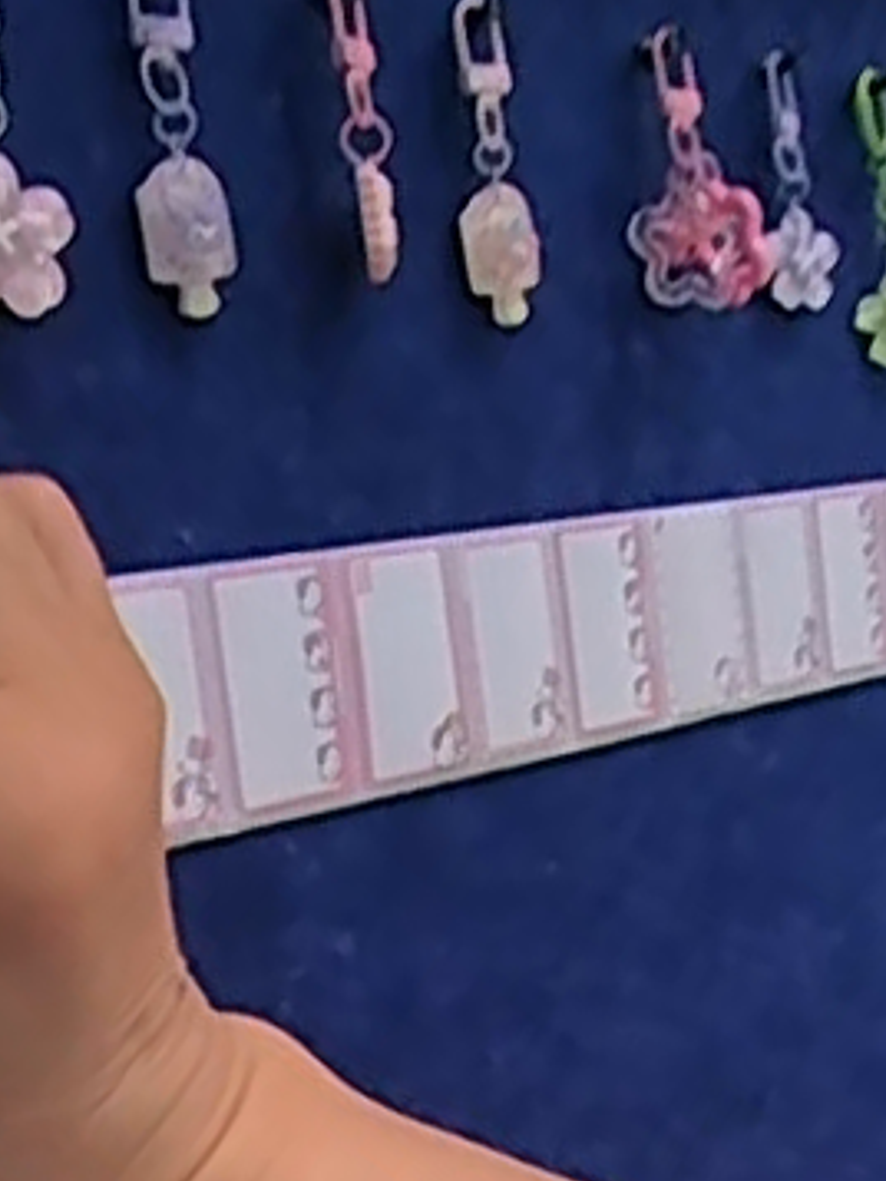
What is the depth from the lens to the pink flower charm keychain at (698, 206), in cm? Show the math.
Edge pixels: (641, 47), (745, 307)
True span parallel to the image plane ≈ 6.6 cm
Span in the image = √((745 - 641)² + (307 - 47)²) = 280 px
Focal length ≈ 1870 px
Depth = focal length · true span / span in the image = 1870 · 6.6 / 280 = 44.1 cm
